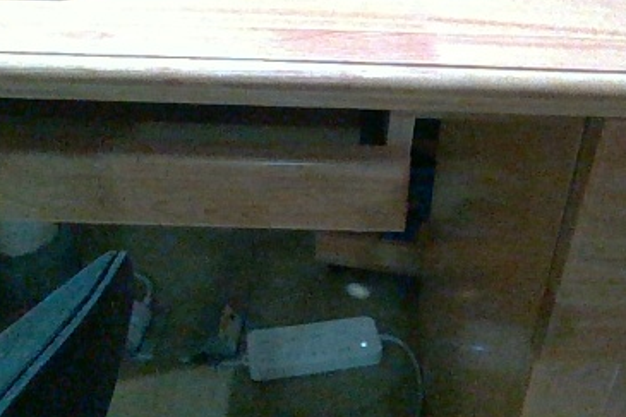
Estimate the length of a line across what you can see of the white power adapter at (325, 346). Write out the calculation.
Actual size: about 20.7 cm
Opposite edges: (247, 357), (379, 340)
Size in pixels = sqrt((379 - 247)^2 + (357 - 340)^2) = 133 px
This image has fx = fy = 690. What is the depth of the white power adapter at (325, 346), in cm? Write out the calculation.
Depth = focal length * actual size / size in pixels = 690 * 20.7 / 133 = 107.4 cm
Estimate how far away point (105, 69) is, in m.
0.327
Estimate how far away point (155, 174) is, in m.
0.353
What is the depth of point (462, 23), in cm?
38.3
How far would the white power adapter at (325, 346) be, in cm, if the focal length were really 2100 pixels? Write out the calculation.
Depth = focal length * actual size / size in pixels = 2100 * 20.7 / 133 = 326.8 cm
